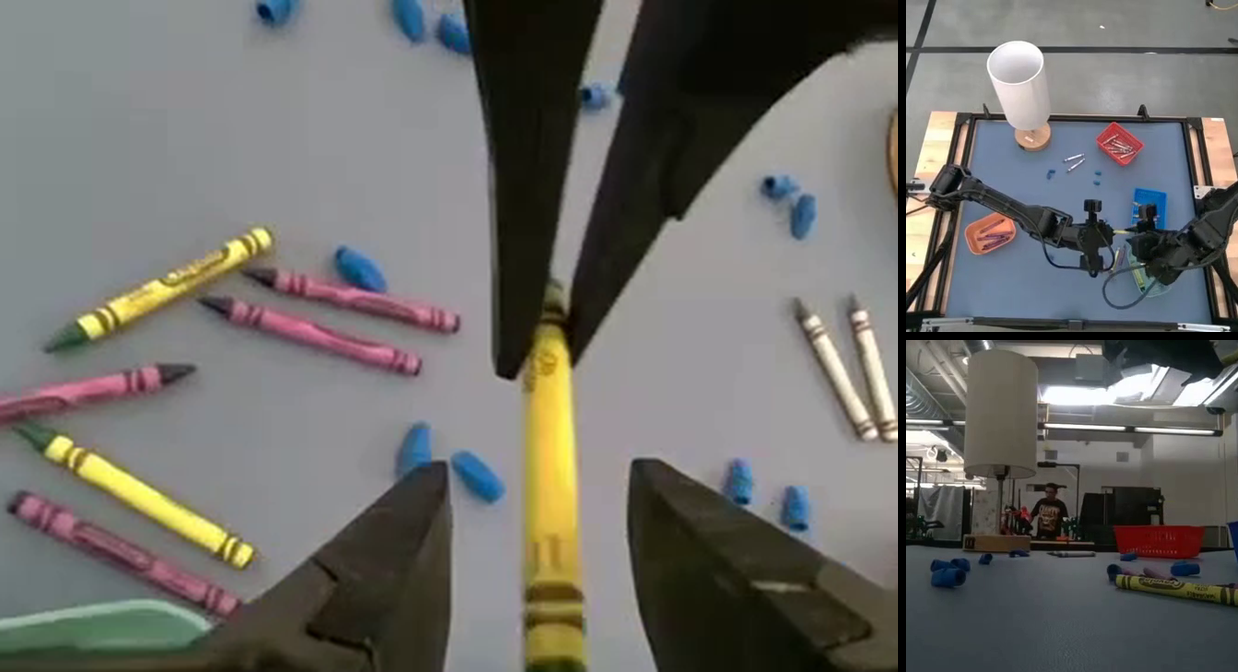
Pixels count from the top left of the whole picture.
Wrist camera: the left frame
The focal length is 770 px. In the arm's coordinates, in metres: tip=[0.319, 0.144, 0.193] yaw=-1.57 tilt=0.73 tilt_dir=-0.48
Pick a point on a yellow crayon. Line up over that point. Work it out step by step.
Yellow crayon: pixel (545, 512)
Where the gripper would land: (542, 508)
Offset right in the picture ≈ 0.000 m
Offset up in the picture ≈ 0.000 m
Picture right, in the arm's axes = (cos(yaw), sin(yaw)) = (cos(-1.57), sin(-1.57)) = (0.001, -1.000)
Picture up, in the arm's axes = (-sin(yaw), cos(yaw)) = (1.000, 0.001)
Move = offset right · picture right + offset up · picture up = 0.000 · (0.001, -1.000) + 0.000 · (1.000, 0.001) = (0.000, 0.000) m
New position = tip + move = (0.319, 0.144) + (0.000, 0.000) = (0.319, 0.144) m
Length of the move = √(0.000² + 0.000²) = 0.000 m
Lined up before moving (within 0.02 m)? 0.000 < 0.02, so yes
